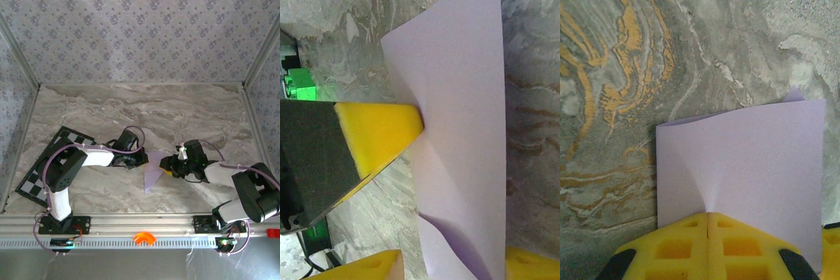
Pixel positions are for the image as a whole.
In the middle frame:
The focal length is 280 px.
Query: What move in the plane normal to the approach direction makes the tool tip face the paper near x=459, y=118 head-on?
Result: 4 mm right, 36 mm up
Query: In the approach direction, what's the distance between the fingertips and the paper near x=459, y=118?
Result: 41 mm
